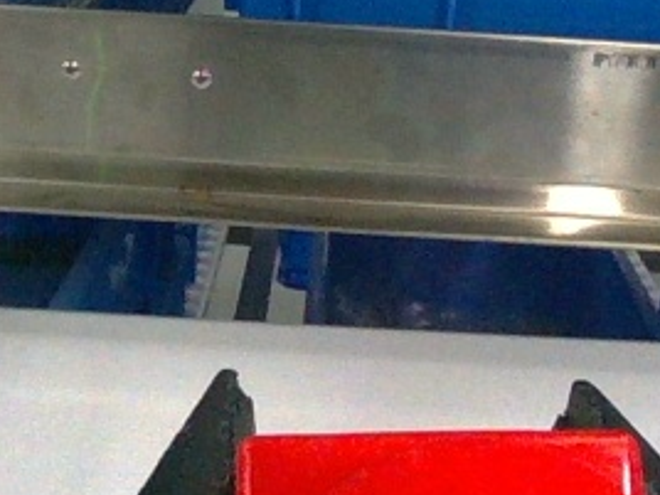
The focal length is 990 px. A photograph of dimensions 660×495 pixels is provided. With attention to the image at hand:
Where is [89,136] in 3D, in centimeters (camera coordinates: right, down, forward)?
(-10.6, -4.9, 43.1)

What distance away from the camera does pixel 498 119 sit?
43.1 cm

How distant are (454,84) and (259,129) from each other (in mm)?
86

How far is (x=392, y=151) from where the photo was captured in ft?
1.435

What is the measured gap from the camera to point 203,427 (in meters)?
0.082

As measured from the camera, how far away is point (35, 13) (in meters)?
0.403

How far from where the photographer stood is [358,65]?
0.417 m

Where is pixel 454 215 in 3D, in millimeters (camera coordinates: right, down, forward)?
(57, -15, 456)

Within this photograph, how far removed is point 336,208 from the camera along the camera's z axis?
0.458 metres

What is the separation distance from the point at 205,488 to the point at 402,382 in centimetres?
42.6

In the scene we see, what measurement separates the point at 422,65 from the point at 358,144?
0.045 meters

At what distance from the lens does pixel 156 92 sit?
0.420 m

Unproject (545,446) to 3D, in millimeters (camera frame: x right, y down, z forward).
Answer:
(16, 15, 75)

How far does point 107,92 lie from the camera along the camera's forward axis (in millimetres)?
421

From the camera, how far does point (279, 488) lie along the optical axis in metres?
0.074

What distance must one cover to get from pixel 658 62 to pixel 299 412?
0.226 m
